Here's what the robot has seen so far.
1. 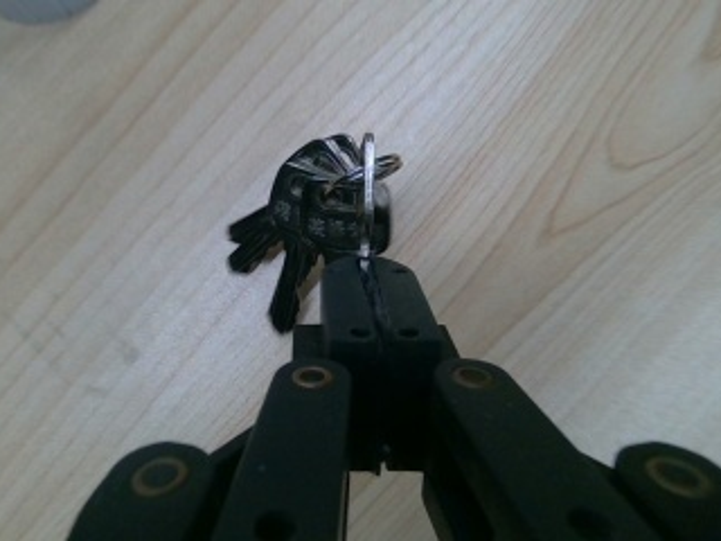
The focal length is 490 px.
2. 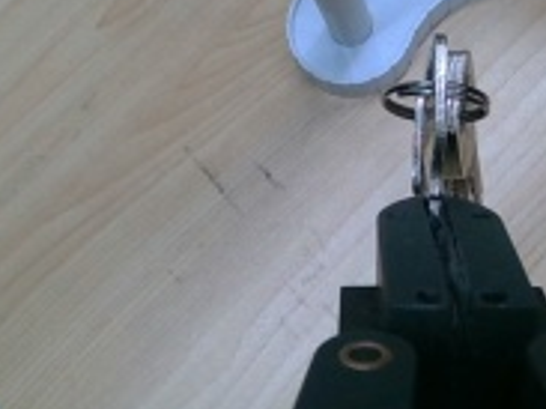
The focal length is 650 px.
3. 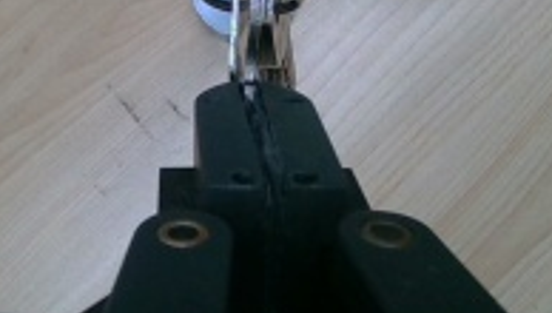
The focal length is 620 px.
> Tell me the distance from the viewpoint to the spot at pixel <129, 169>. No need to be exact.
14 inches
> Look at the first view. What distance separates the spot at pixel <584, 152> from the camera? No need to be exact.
6 inches
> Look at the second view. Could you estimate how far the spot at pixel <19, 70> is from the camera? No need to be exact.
14 inches
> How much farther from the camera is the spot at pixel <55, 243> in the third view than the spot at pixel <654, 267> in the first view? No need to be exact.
8 inches
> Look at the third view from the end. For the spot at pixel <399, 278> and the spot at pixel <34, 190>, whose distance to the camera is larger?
the spot at pixel <34, 190>
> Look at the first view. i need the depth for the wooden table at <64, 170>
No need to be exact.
6 inches
